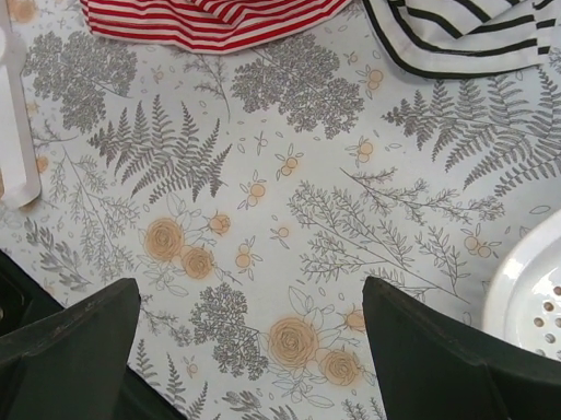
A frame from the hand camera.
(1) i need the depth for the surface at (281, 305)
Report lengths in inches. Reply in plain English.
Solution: The surface at (281, 305) sits about 13.6 in away.
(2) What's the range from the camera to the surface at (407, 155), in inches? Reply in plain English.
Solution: Its depth is about 13.3 in.
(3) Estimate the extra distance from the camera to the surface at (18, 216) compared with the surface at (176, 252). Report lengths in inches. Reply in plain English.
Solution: Depth difference is 2.3 in.
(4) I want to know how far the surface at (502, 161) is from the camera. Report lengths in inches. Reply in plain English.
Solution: Depth: 12.6 in.
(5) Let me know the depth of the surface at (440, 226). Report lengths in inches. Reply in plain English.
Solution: 12.7 in or so.
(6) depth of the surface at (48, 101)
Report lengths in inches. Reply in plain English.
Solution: It's 17.7 in away.
